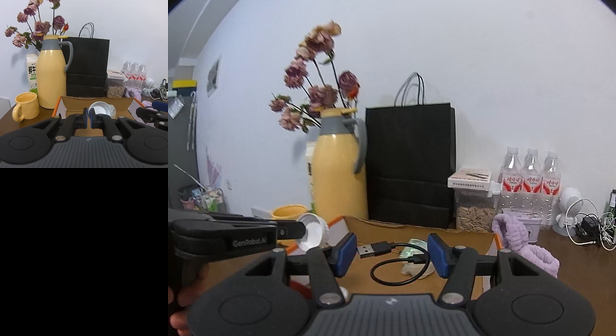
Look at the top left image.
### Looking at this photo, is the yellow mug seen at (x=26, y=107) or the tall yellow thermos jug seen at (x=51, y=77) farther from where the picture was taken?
The tall yellow thermos jug lies farther out.

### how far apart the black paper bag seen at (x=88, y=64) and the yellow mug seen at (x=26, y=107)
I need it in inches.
~14.4in

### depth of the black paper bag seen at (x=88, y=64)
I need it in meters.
Close to 0.505m.

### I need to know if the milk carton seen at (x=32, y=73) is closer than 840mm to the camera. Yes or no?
Yes

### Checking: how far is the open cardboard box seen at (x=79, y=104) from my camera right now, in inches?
The open cardboard box seen at (x=79, y=104) sits about 15.4in away.

